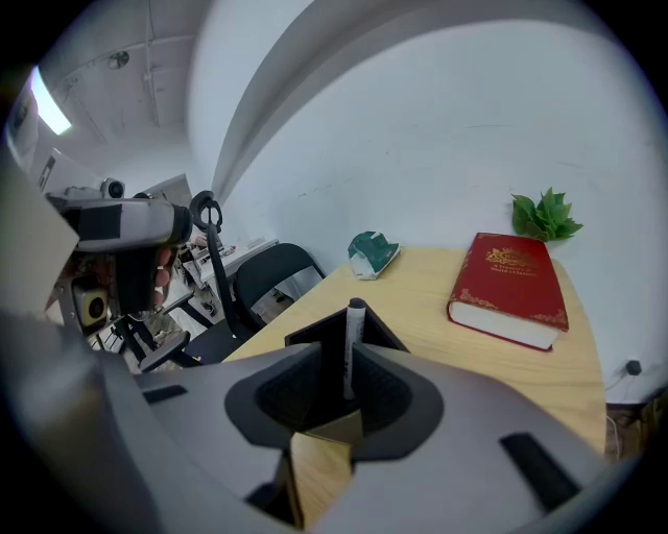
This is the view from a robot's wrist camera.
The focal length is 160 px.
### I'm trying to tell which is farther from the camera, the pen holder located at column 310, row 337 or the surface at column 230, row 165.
The surface at column 230, row 165.

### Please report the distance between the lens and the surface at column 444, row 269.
Approx. 33.4 cm.

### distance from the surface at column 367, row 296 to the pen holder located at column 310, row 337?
Approx. 22.3 cm.

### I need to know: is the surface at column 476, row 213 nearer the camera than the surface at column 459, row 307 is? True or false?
False.

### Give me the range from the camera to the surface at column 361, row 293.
Approx. 36.3 cm.

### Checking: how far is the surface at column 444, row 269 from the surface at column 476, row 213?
Approx. 17.6 cm.

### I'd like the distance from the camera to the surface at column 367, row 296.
Approx. 34.7 cm.

